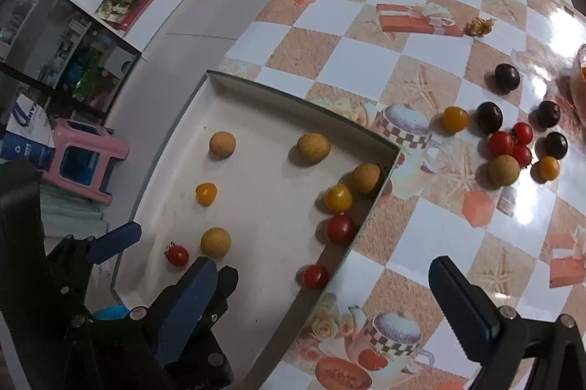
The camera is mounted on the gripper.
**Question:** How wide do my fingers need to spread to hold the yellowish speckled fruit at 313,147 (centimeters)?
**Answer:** 2.6 centimeters wide.

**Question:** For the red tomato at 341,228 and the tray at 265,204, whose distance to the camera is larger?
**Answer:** Farther: the tray

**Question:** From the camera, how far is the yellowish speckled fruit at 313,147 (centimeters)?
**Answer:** I'd estimate 19.6 centimeters.

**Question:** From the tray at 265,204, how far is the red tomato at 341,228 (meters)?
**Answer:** Close to 0.074 meters.

